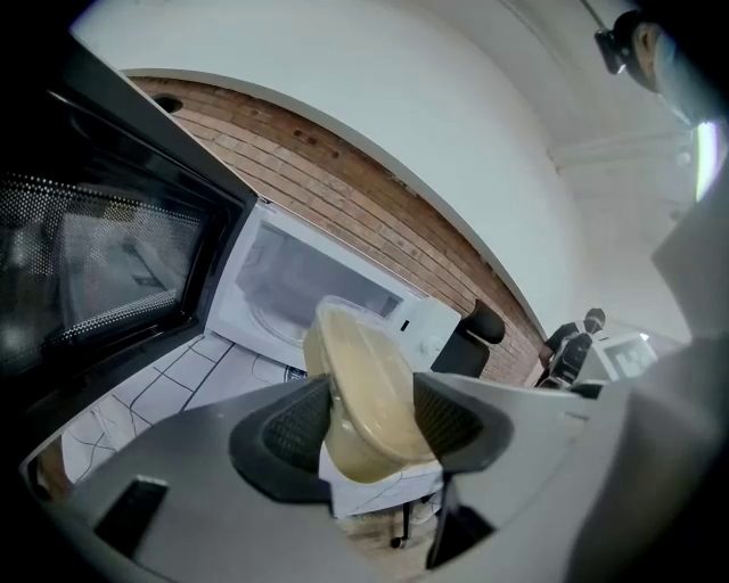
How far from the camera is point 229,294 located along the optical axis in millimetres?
248

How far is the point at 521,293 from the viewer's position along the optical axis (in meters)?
0.929

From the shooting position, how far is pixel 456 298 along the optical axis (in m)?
0.929

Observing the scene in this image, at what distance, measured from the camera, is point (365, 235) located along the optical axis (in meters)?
0.720

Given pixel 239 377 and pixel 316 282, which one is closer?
pixel 239 377

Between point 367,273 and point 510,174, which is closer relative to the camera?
point 367,273

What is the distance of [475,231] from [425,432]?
874mm

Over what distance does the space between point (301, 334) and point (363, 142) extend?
701mm

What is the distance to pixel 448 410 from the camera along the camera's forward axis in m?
0.062

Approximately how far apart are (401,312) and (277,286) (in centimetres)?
38.1

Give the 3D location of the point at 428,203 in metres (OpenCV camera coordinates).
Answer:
(0.309, -0.428, 0.764)

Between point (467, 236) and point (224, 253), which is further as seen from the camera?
point (467, 236)

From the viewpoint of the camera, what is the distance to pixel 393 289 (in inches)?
12.03

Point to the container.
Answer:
(358, 387)

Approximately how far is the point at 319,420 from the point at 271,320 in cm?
30.3

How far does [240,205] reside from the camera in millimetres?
176

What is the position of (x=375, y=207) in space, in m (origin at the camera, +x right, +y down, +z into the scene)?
(0.042, -0.361, 0.707)

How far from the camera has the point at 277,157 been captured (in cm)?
55.8
